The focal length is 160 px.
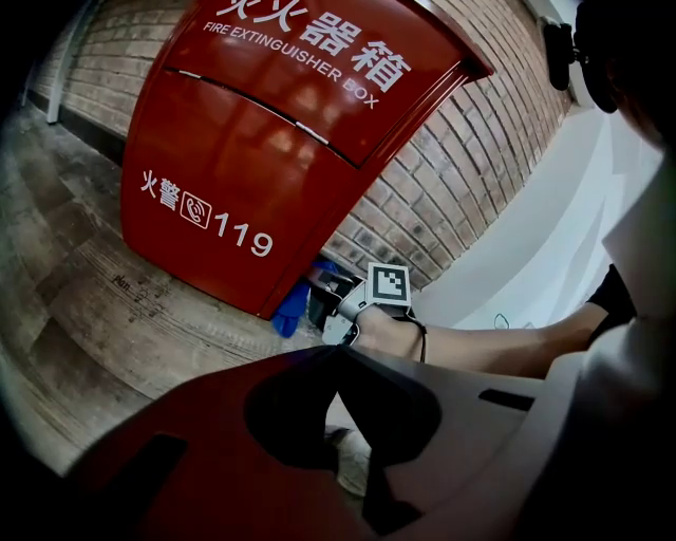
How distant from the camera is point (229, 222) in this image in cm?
17.7

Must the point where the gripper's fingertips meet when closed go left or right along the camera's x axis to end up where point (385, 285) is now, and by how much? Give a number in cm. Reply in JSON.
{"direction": "right", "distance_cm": 6.0}

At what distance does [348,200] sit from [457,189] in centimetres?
42.2

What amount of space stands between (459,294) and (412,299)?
0.628ft

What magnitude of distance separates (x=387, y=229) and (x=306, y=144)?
0.35 m

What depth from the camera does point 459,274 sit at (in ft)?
1.60

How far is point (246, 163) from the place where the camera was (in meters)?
0.14

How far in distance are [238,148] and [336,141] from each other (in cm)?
10.5

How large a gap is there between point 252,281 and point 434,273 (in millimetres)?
596

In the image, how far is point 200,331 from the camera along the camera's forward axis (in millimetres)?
211

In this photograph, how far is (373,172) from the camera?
157mm

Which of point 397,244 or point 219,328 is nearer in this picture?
point 219,328

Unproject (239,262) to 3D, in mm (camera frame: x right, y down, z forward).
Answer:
(-143, -9, 213)

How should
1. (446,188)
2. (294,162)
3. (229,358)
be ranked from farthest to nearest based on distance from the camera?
(446,188)
(229,358)
(294,162)

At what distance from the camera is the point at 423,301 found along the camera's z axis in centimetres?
56.9

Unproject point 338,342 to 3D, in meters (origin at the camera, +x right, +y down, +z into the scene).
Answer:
(0.002, 0.103, 0.208)

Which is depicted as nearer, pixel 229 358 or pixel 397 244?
pixel 229 358

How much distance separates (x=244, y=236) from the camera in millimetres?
190

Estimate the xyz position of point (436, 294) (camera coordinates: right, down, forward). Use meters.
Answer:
(0.371, 0.096, 0.535)

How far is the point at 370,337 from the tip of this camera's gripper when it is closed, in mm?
116

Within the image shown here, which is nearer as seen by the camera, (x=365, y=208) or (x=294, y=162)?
(x=294, y=162)

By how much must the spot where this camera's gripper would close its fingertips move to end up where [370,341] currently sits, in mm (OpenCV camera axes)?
(38, 49, 99)

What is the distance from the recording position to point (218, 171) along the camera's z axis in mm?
140

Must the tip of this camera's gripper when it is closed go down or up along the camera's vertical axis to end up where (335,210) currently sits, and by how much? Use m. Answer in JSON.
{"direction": "up", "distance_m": 0.121}

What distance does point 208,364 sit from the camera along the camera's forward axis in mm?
188

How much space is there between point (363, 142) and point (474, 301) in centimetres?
54.1

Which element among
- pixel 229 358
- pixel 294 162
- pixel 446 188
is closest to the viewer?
pixel 294 162
